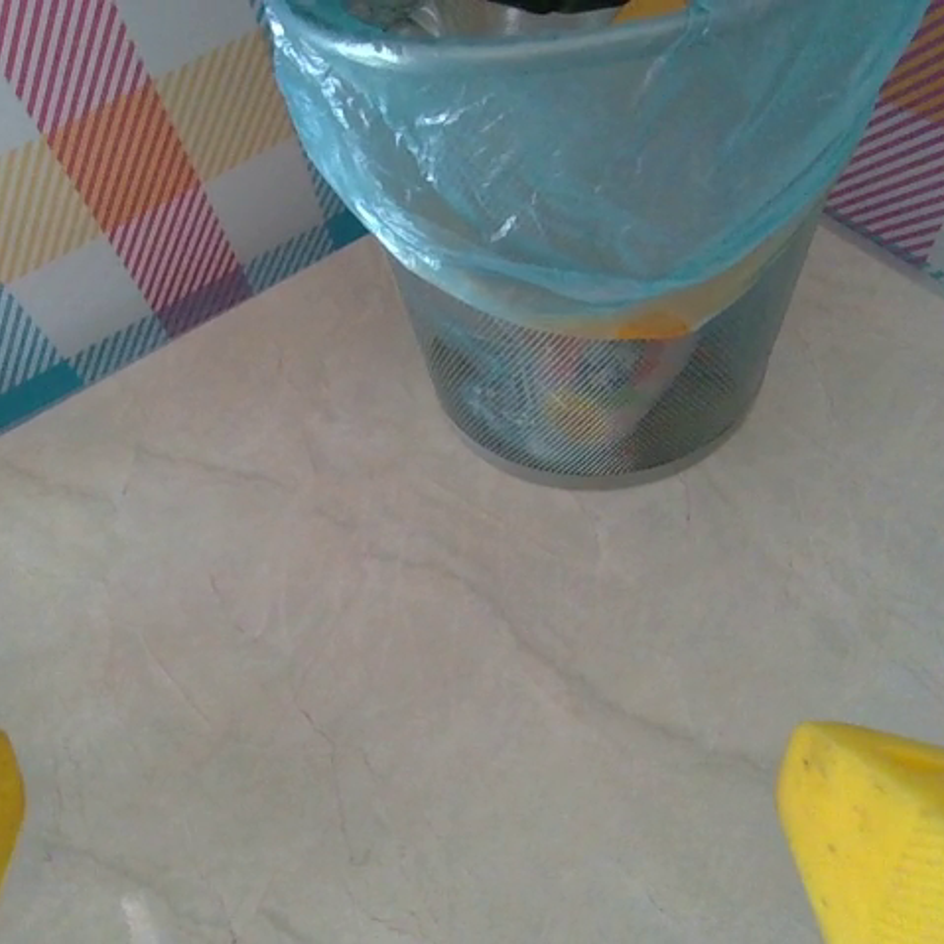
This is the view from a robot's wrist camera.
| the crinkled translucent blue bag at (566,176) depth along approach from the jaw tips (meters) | 0.22 |
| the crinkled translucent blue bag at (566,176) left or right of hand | right |
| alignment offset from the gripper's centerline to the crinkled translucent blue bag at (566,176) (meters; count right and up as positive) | (0.06, 0.05) |
